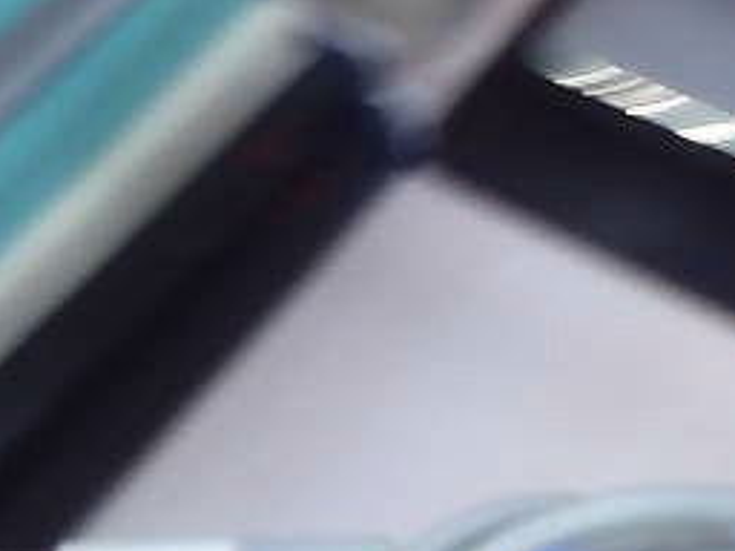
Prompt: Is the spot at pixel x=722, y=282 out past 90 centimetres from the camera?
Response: No

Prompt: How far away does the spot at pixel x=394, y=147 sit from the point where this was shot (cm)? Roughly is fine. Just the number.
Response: 48

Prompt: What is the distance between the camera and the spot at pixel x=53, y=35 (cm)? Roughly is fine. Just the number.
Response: 39

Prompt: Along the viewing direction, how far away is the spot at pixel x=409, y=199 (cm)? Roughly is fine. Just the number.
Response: 49

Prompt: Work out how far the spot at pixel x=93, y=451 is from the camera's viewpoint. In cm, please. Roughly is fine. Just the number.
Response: 40

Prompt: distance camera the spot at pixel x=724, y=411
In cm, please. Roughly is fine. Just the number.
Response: 43

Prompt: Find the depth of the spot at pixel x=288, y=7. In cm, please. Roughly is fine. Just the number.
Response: 45

